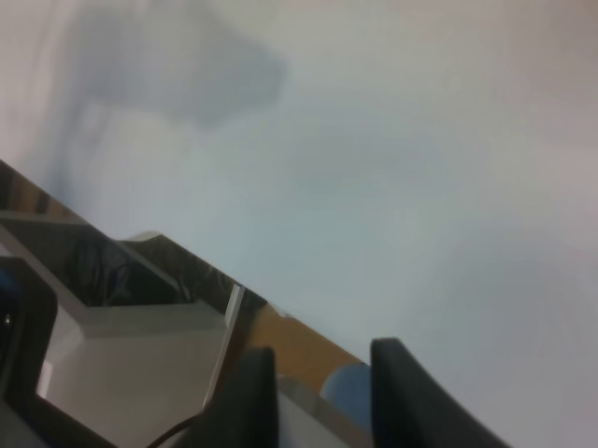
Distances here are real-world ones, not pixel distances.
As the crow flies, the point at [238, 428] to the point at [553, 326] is 7 inches.
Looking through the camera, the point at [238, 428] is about 3 inches away.
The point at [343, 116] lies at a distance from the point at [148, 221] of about 7 inches.
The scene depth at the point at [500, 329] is 10 inches.
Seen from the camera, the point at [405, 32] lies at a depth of 11 inches.
